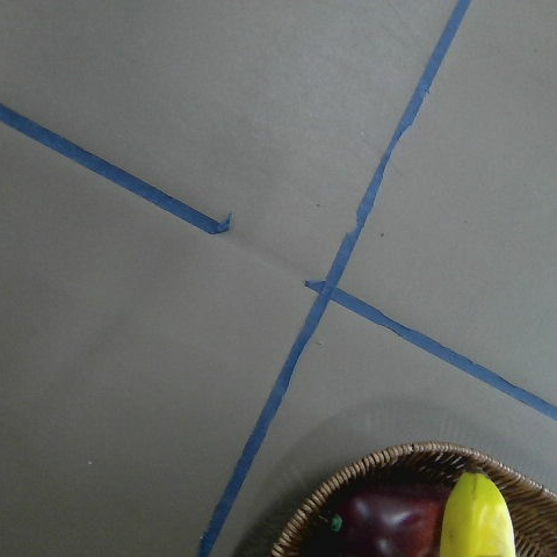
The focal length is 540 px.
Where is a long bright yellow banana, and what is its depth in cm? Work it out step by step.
Pixel: (477, 522)
Edges: (443, 514), (508, 514)
Size in pixels = 508 − 443 = 65 px
Physical size ≈ 3.7 cm
Depth = focal length × physical size / size in pixels = 540 × 3.7 / 65 = 30.7 cm
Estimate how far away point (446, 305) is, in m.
0.41
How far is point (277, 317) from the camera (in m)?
0.38
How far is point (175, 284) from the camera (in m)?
0.36
